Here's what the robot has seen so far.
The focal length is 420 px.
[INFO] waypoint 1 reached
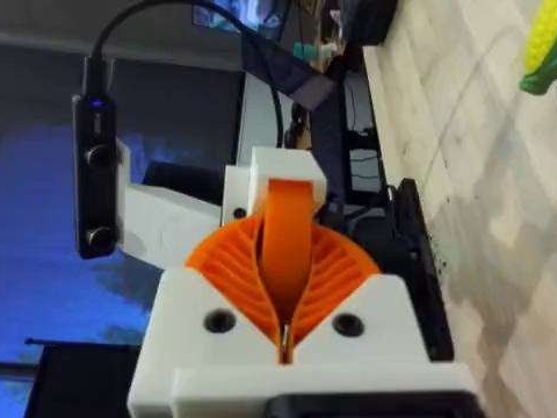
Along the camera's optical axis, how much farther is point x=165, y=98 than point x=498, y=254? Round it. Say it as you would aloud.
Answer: two hundred fifty-five centimetres
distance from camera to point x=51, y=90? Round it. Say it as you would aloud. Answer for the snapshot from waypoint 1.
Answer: two hundred seventy-five centimetres
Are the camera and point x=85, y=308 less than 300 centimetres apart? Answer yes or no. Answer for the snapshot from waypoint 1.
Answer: yes
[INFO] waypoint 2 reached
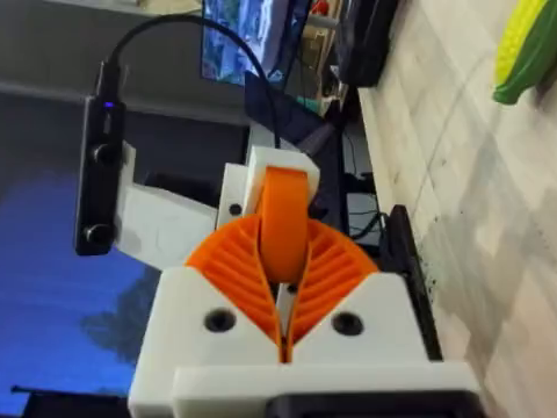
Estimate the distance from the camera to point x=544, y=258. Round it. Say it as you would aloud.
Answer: twenty-five centimetres
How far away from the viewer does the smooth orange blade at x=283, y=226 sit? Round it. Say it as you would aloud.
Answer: fifteen centimetres
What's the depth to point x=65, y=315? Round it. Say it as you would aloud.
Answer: two hundred twenty-one centimetres
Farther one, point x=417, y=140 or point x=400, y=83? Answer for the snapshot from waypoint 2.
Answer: point x=400, y=83
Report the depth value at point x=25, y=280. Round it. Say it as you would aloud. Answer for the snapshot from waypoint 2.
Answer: two hundred twenty-eight centimetres
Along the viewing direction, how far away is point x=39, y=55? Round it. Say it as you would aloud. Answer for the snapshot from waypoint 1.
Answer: two hundred eighty-six centimetres
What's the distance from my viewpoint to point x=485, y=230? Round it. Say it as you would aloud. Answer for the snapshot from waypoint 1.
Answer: thirty-two centimetres
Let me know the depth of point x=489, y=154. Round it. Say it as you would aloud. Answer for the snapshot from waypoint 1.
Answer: thirty-two centimetres
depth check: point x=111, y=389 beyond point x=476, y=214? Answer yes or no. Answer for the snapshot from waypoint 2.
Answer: yes
